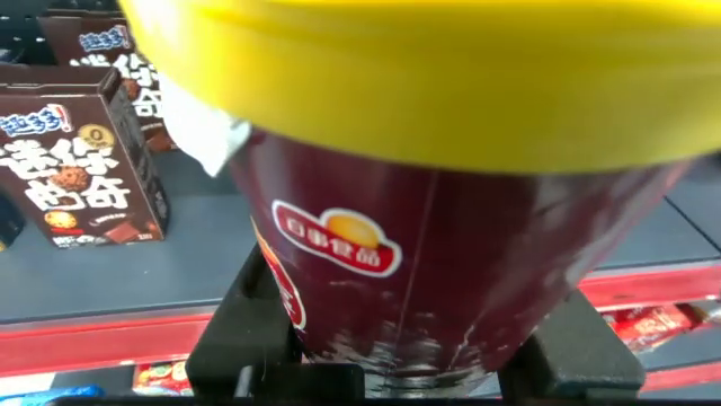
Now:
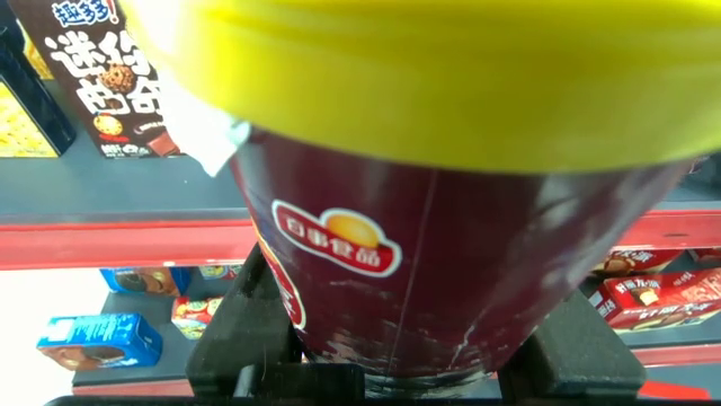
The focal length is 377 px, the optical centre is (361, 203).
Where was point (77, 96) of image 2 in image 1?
[25, 196]
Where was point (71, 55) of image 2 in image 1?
[19, 161]
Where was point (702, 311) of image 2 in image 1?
[654, 341]
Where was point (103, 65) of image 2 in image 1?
[54, 168]
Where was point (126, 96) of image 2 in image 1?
[81, 193]
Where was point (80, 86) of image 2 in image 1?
[29, 187]
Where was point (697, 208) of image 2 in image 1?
[640, 270]
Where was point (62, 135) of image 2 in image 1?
[9, 226]
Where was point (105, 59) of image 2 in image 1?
[57, 162]
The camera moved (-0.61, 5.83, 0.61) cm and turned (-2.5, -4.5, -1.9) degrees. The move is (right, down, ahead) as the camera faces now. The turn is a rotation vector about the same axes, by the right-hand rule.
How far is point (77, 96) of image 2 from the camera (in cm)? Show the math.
In image 1: (25, 196)
Lens distortion: small
Without the rotation = (25, 196) rotated by (2.5, 4.5, 1.9) degrees = (75, 170)
Shift in y = 170 - 96 = 74 px
Pixels from centre = 170 - 203 = -33 px
Depth = (focal length × move down - pixels from centre × move ahead) / shift = (377 × 5.83 - (-33) × 0.61) / 74 = (2197.91 - (-20.13)) / 74 = 2218.04 / 74 = 30.0 cm
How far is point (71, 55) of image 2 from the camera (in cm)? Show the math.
In image 1: (19, 161)
Lens distortion: small
Without the rotation = (19, 161) rotated by (2.5, 4.5, 1.9) degrees = (69, 137)
Shift in y = 137 - 55 = 82 px
Pixels from centre = 137 - 203 = -66 px
Depth = (focal length × move down - pixels from centre × move ahead) / shift = (377 × 5.83 - (-66) × 0.61) / 82 = (2197.91 - (-40.26)) / 82 = 2238.17 / 82 = 27.3 cm
